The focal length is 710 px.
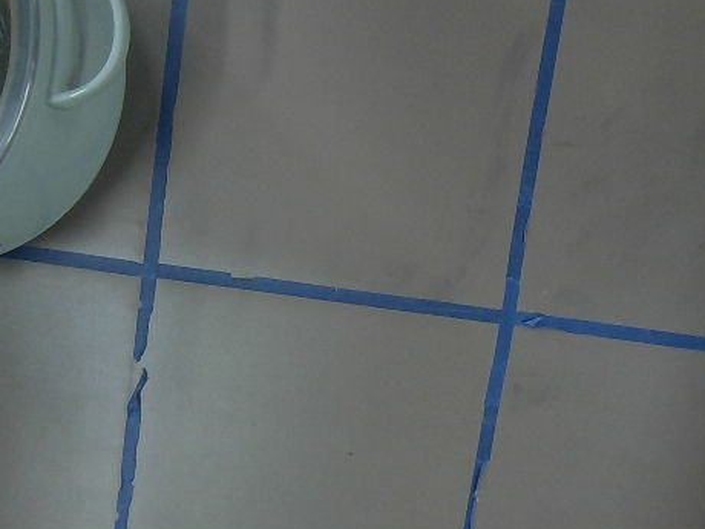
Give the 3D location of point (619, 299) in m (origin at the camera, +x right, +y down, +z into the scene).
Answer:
(0.182, 0.024, 0.476)

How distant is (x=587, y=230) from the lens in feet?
1.552

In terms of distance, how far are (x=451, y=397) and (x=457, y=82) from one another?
0.211m

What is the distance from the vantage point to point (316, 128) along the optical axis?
18.64 inches

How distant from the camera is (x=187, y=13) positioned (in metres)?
0.470

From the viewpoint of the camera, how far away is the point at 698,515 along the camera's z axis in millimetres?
486

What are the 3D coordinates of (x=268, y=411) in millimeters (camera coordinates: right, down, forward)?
(-58, 101, 488)

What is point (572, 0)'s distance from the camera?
46.3 cm

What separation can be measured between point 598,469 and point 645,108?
0.814 feet

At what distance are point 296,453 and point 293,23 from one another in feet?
0.939

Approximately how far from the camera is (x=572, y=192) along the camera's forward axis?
0.471 m

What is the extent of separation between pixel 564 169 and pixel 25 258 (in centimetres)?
36.3

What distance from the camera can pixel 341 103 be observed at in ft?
1.549

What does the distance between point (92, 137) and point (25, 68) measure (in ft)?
0.276

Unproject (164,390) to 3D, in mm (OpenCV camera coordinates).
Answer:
(-129, 86, 489)

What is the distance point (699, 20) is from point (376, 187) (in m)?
0.236

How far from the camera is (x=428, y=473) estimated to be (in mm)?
488

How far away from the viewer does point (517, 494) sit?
488 millimetres
